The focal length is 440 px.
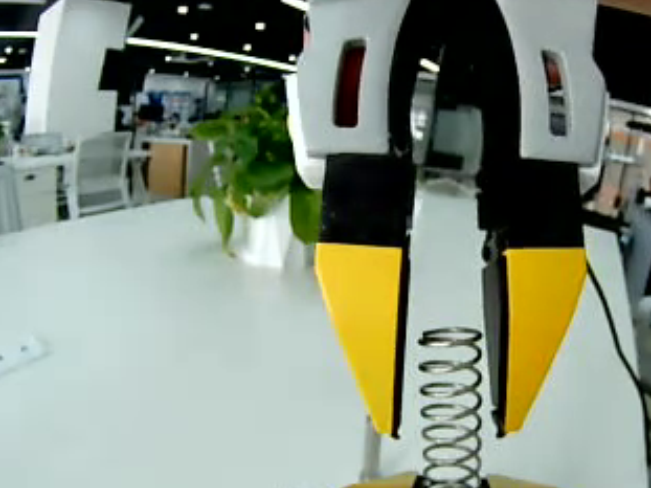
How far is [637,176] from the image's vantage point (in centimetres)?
454.1

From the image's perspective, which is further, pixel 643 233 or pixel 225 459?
pixel 643 233

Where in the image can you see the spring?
(453, 405)

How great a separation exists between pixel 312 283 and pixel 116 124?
5791 mm

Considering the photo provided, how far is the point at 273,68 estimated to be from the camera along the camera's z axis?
6.334m

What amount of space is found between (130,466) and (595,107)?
345 millimetres

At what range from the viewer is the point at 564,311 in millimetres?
91

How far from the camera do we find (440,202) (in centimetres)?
155.0

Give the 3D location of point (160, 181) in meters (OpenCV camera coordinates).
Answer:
(-1.864, -0.708, 4.677)

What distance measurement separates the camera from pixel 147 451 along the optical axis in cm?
29.7

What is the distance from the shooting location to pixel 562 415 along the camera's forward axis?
1.164 feet

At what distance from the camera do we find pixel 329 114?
0.105 meters

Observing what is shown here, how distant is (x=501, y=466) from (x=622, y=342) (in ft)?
1.174

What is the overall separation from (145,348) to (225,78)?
266.66 inches

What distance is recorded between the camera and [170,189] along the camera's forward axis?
15.308 feet

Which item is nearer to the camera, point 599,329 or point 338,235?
point 338,235

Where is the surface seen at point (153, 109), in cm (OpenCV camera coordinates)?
(-269.9, -202.6, 622.4)

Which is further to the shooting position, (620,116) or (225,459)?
(620,116)
